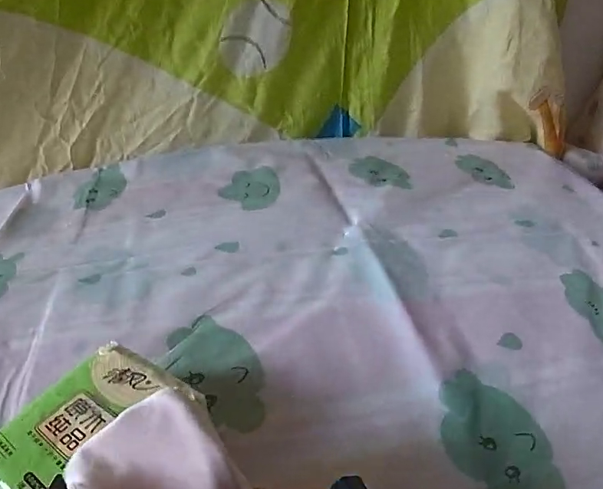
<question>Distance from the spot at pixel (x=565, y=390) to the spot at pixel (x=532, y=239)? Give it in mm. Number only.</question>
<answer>125</answer>
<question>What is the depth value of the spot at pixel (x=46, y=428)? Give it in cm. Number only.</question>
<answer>12.3</answer>
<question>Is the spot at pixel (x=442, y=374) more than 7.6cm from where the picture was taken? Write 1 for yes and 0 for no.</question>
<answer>1</answer>
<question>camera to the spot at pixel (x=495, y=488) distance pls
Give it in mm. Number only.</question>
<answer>134</answer>
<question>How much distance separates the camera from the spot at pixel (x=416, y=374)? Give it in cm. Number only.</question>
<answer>17.9</answer>
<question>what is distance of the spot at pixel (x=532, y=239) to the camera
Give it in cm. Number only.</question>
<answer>27.5</answer>
